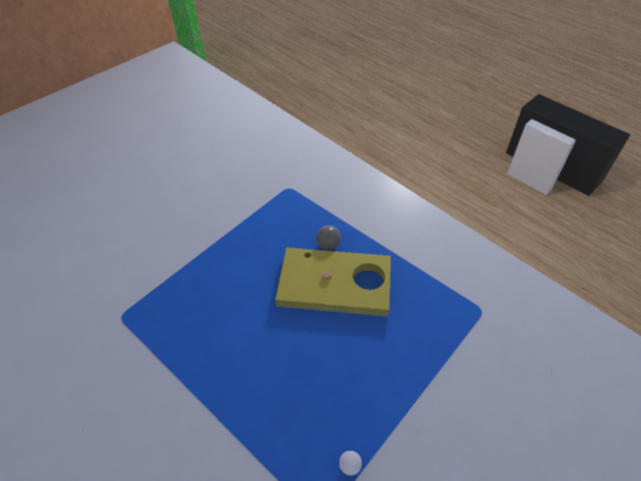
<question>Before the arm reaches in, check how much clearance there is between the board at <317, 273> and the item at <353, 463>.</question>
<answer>19 cm</answer>
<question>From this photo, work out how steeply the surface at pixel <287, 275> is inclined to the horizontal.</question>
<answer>0 deg</answer>
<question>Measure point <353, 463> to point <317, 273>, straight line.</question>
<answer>27 cm</answer>
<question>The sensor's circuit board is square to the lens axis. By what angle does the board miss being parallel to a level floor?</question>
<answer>40 deg</answer>
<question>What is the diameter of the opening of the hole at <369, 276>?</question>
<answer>5 cm</answer>
